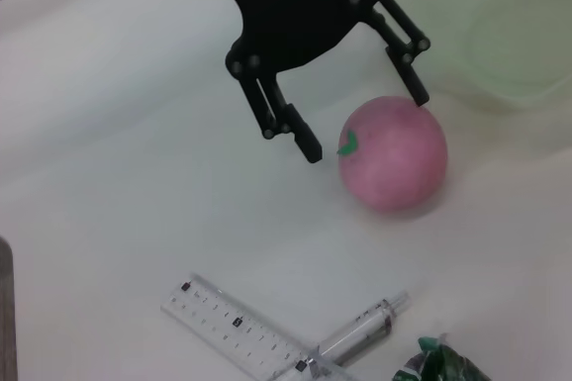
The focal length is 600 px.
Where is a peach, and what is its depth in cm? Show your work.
Pixel: (396, 155)
Endpoints: (392, 96), (392, 213)
Size in pixels = 213 − 96 = 117 px
Actual size ≈ 6.8 cm
Depth = focal length × actual size / size in pixels = 600 × 6.8 / 117 = 34.9 cm
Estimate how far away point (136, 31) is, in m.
0.608
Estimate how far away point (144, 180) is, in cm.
45.4
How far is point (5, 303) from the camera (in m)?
1.458
